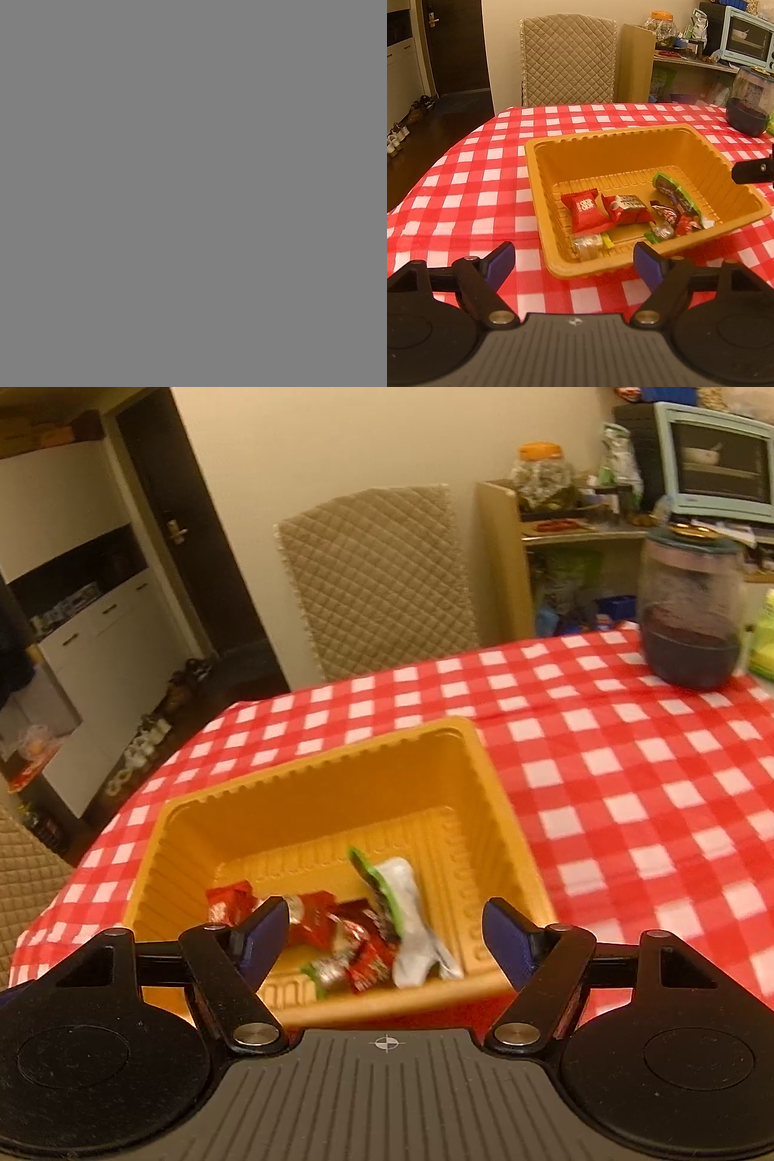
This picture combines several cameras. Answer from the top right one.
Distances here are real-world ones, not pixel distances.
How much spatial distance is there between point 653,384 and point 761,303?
0.045m

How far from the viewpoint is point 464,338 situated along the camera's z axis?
0.049m

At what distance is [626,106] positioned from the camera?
581mm

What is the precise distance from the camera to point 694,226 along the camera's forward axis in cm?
27.6

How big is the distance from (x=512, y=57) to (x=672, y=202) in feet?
3.989

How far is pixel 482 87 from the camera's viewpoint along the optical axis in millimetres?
2686

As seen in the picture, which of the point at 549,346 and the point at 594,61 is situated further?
the point at 594,61

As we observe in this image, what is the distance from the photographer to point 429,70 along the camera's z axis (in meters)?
2.356

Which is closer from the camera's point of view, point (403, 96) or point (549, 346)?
point (549, 346)

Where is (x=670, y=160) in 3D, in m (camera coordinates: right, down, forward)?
(0.151, -0.055, 0.400)

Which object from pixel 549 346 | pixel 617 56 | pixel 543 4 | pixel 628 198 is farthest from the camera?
pixel 617 56

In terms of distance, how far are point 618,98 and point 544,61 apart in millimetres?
538

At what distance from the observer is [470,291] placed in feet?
0.236

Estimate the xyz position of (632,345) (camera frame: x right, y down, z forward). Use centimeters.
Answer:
(1.2, 3.6, 5.1)

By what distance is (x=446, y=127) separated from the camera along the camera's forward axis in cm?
207.9

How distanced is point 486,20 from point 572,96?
0.637 metres

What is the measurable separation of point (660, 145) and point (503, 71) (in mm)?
1152

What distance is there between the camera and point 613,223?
11.23 inches

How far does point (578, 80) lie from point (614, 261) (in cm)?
104.7

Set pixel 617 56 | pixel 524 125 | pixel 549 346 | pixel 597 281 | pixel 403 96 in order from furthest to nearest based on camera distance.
pixel 403 96 → pixel 617 56 → pixel 524 125 → pixel 597 281 → pixel 549 346

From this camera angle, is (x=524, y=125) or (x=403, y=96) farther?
(x=403, y=96)

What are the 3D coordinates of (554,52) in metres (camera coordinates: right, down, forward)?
(-0.110, -0.622, 0.971)

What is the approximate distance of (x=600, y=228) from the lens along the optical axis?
0.933 feet
